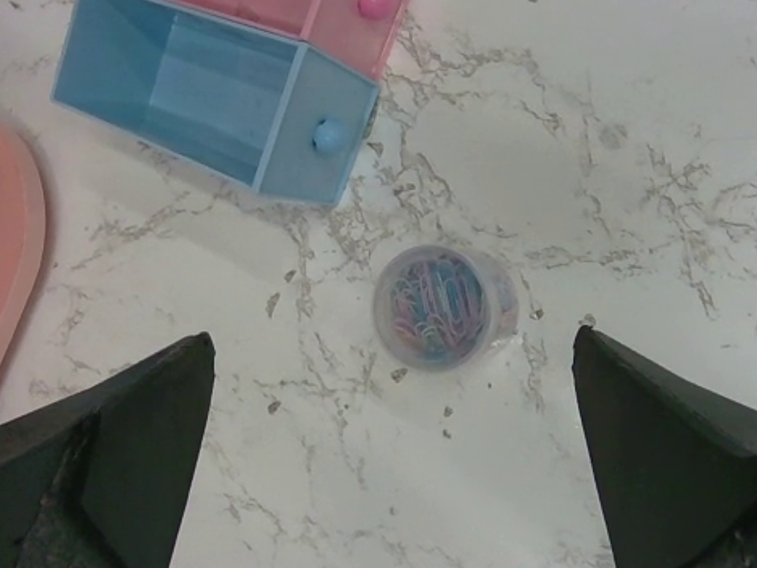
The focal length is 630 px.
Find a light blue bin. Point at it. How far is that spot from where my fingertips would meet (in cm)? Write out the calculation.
Where the fingertips would meet: at (390, 348), depth ≈ 14.9 cm
Light blue bin: at (253, 105), depth ≈ 39.2 cm
Ahead = object depth - fingertip depth = 39.2 - 14.9 = 24.3 cm
Right of the fingertips ≈ -8.8 cm
Down from the fingertips ≈ -12.1 cm
Total distance = √(ahead² + right² + down²) = √(24.3² + (-8.8)² + (-12.1)²) = 28.5 cm
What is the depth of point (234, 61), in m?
0.40
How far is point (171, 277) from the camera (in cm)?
41.6
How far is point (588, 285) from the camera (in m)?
0.31
